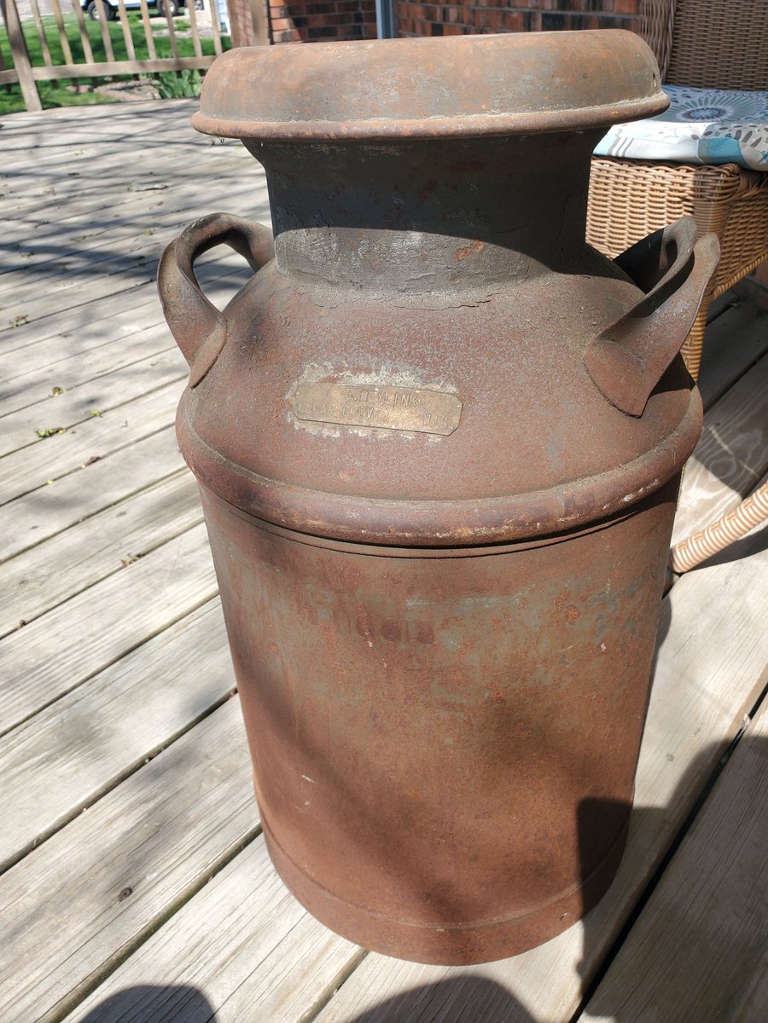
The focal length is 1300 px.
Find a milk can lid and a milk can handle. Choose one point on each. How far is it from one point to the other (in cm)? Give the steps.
Milk can lid: pixel (434, 86), depth ≈ 71.0 cm
Milk can handle: pixel (654, 313), depth ≈ 77.6 cm
Offset in the image plane ≈ 17.6 cm
Depth offset = 77.6 − 71.0 = 6.6 cm
Total distance = √(offset in the image plane² + depth offset²) = √(17.6² + 6.6²) = 18.8 cm
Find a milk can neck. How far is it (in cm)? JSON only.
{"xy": [427, 211], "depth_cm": 77.4}
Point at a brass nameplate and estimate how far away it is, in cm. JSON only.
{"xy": [379, 406], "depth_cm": 76.9}
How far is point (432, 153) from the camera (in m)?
0.746
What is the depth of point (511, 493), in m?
0.754
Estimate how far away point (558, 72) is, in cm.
72.3
